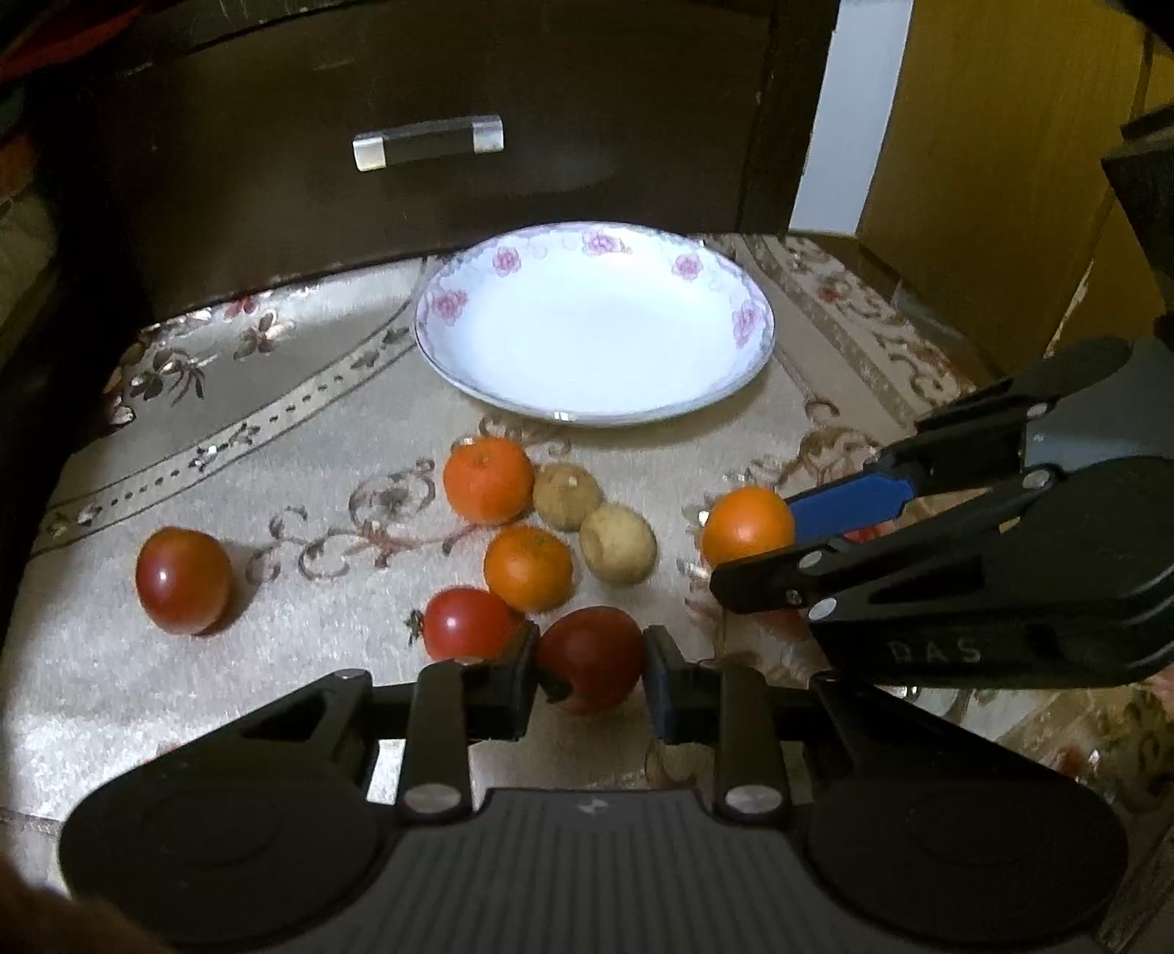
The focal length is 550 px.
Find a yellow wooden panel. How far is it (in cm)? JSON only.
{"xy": [991, 147], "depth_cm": 48.1}
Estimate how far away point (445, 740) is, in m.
0.075
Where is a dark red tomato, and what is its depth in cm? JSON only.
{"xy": [591, 654], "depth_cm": 13.8}
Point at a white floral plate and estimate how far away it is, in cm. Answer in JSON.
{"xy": [742, 323], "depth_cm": 26.7}
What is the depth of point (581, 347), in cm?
27.5
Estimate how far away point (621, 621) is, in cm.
14.7
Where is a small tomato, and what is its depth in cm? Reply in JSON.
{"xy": [467, 624], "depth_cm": 16.2}
